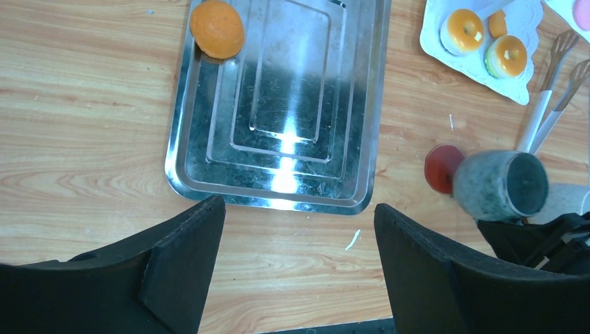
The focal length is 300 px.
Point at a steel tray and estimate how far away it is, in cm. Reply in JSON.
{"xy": [285, 104], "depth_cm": 37.5}
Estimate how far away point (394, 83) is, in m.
0.436
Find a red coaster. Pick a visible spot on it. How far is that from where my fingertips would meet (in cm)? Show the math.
Where the fingertips would meet: at (298, 207), depth ≈ 14.9 cm
Red coaster: at (442, 169), depth ≈ 46.3 cm
Forward = object depth − fingertip depth = 46.3 − 14.9 = 31.4 cm
Right of the fingertips ≈ 22.1 cm
Down from the fingertips ≈ -2.0 cm
Distance = √(forward² + right² + down²) = √(31.4² + 22.1² + (-2.0)²) = 38.4 cm
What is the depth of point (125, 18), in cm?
31.5
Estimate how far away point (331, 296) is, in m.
0.389
